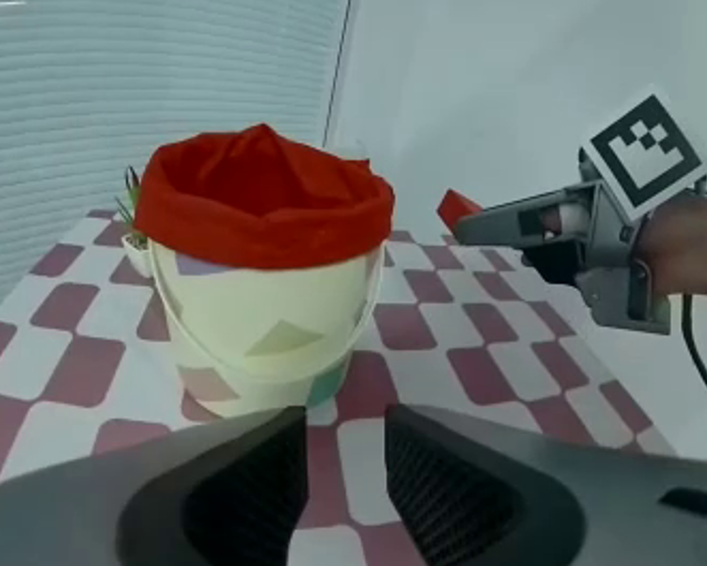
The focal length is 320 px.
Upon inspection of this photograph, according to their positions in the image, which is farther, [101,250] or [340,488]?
[101,250]

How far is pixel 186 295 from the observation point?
0.19m

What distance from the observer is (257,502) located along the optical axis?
0.244ft

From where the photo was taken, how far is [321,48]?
0.68m

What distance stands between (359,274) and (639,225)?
0.18 m

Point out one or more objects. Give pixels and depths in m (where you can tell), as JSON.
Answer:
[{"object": "red triangular block", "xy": [460, 210]}, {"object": "red liner", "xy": [265, 227], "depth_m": 0.157}]

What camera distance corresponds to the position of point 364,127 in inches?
34.99

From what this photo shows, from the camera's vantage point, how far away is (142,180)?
18.4 centimetres

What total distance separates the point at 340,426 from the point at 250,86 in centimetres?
70.0

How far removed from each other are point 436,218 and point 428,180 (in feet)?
0.42

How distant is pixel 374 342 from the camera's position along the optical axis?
375 mm

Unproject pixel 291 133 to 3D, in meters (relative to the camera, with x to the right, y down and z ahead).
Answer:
(-0.159, -0.382, 0.763)

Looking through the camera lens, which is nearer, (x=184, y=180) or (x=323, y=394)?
(x=184, y=180)

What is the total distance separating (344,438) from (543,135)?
82.7 cm

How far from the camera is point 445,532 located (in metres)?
0.07

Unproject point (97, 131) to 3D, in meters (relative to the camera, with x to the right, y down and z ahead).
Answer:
(-0.483, -0.277, 0.469)

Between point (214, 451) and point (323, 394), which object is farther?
point (323, 394)

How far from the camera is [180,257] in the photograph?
6.88 inches
